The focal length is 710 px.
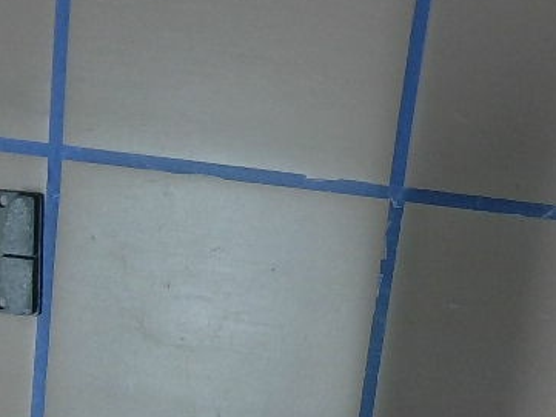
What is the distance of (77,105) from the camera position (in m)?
0.50

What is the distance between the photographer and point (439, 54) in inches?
18.46

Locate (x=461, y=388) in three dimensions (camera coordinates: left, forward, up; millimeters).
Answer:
(-131, 503, -128)

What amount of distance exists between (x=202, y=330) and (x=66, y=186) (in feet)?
0.46

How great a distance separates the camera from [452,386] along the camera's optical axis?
0.50 meters

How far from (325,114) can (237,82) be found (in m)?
0.06

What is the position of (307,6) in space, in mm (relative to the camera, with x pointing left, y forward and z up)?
(-19, 472, 134)

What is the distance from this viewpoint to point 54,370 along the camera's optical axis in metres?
0.53

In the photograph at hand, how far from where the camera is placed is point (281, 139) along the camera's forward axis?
1.602 ft

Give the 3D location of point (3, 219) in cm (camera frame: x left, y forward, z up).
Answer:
(19.4, 51.1, -0.8)

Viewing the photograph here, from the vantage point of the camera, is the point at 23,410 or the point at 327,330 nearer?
the point at 327,330

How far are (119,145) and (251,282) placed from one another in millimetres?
133

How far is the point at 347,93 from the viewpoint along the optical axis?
0.48 m

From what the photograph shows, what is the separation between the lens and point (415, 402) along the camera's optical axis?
0.51 metres

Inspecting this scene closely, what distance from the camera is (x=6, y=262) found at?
51.5 cm

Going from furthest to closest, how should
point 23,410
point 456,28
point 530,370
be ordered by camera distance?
point 23,410 > point 530,370 > point 456,28

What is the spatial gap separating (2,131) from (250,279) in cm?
20.3

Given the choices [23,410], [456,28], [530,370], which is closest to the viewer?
[456,28]

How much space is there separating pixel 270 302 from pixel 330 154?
0.373 feet

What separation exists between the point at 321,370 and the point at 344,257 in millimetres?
85

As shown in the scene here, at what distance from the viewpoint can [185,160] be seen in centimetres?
49.7

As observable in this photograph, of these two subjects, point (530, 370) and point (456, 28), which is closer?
point (456, 28)
